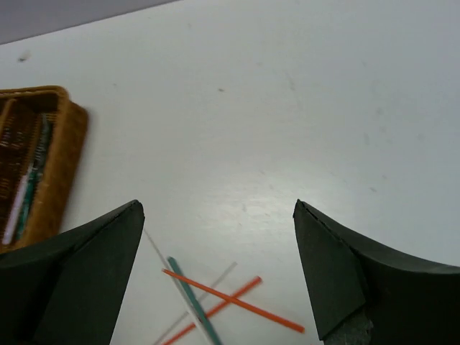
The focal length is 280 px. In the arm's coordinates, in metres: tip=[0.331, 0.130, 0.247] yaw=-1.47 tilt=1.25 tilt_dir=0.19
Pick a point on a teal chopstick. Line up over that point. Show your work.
Teal chopstick: at (202, 315)
Going straight down, the gripper lands at: (273, 250)
Offset right in the image ≈ -0.092 m
Offset up in the image ≈ -0.079 m
Image right, in the arm's axes = (cos(yaw), sin(yaw)) = (cos(-1.47), sin(-1.47)) = (0.101, -0.995)
Image up, in the arm's axes = (-sin(yaw), cos(yaw)) = (0.995, 0.101)
Move = offset right · image right + offset up · image up = -0.092 · (0.101, -0.995) + (-0.079) · (0.995, 0.101) = (-0.088, 0.084) m
New position = tip + move = (0.331, 0.130) + (-0.088, 0.084) = (0.243, 0.214) m
Length of the move = √((-0.088)² + 0.084²) = 0.122 m
Lined up before the move (within 0.02 m)? 0.122 ≥ 0.02, so no
